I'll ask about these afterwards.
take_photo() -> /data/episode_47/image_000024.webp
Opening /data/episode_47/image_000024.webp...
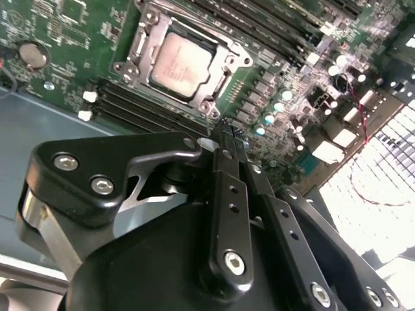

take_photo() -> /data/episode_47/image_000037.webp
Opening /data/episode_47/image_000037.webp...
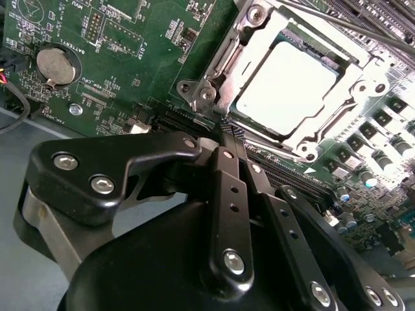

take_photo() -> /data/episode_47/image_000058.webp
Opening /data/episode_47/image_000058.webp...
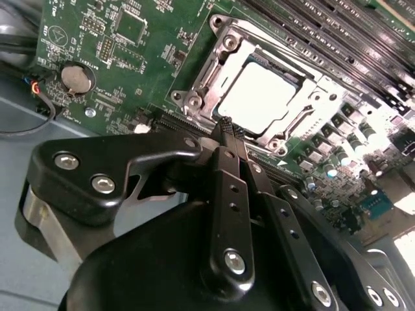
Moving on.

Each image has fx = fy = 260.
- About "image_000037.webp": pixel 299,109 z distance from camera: 14.4 centimetres.
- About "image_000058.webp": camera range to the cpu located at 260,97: 17.3 centimetres.
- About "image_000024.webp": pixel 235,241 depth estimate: 6.9 centimetres.
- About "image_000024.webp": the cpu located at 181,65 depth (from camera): 21.0 centimetres.
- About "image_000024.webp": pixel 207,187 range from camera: 10.1 centimetres.
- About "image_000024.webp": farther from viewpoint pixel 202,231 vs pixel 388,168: Pixel 388,168.
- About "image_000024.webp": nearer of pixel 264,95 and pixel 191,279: Pixel 191,279.
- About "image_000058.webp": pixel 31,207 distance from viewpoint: 7.4 centimetres.
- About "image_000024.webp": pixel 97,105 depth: 23.2 centimetres.
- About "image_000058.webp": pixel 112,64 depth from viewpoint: 17.3 centimetres.
